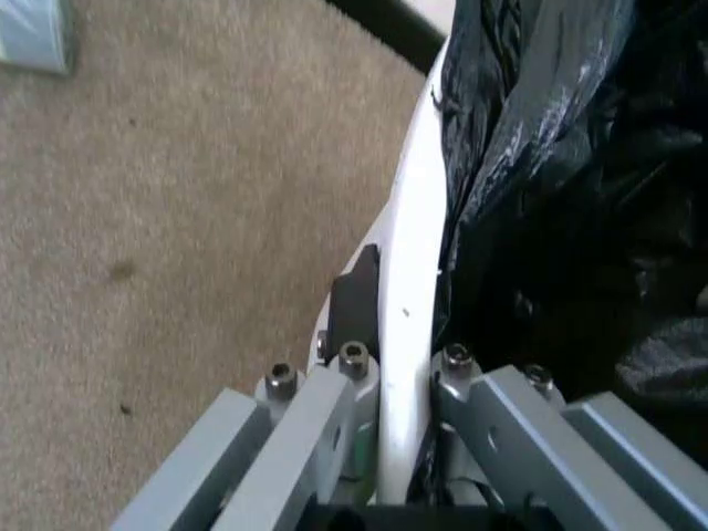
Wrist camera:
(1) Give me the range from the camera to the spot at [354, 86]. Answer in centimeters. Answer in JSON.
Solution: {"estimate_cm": 44}
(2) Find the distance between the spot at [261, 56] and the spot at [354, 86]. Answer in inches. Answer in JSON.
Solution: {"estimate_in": 5}
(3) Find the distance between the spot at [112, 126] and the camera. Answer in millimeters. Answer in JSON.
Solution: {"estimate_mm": 302}
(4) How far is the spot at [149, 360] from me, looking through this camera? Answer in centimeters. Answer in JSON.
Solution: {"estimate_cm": 29}
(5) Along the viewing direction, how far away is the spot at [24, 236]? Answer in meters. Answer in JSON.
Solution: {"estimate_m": 0.26}
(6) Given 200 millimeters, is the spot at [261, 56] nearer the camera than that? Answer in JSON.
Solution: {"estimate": false}
